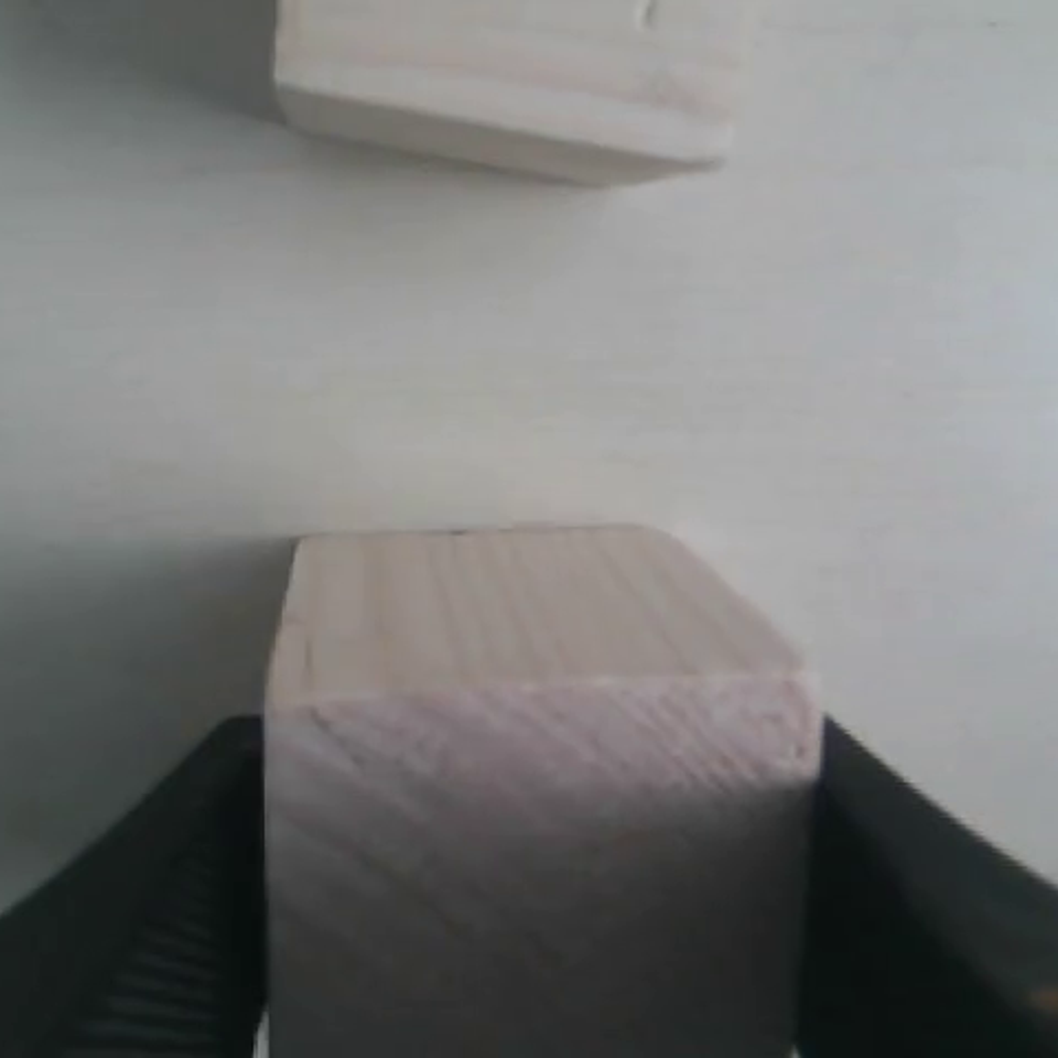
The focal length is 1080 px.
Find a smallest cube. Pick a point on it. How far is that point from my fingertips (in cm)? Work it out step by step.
Where the fingertips would meet: at (509, 791), depth ~ 12.0 cm
Smallest cube: at (499, 91), depth ~ 9.3 cm
Forward = object depth - fingertip depth = 9.3 - 12.0 = -2.7 cm
Right of the fingertips ~ -0.1 cm
Down from the fingertips ~ -6.7 cm
Distance = sqrt(forward**2 + right**2 + down**2) = sqrt((-2.7)**2 + (-0.1)**2 + (-6.7)**2) = 7.2 cm
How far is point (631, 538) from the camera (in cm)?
13.5
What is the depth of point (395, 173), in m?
0.131
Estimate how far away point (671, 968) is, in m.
0.070
